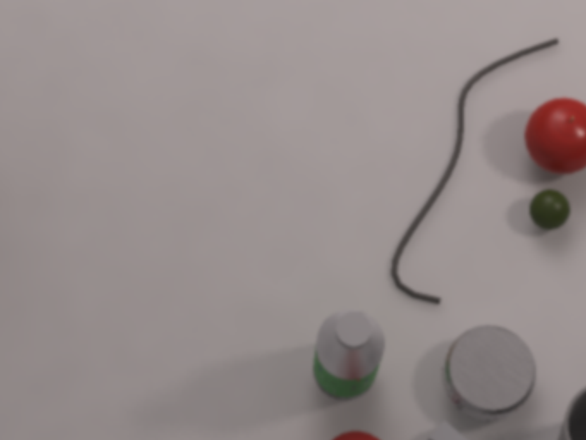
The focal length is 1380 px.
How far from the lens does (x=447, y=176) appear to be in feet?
4.524

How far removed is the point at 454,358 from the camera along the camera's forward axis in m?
1.288

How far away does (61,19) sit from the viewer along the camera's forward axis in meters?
1.437

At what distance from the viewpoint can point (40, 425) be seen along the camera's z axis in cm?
129.5
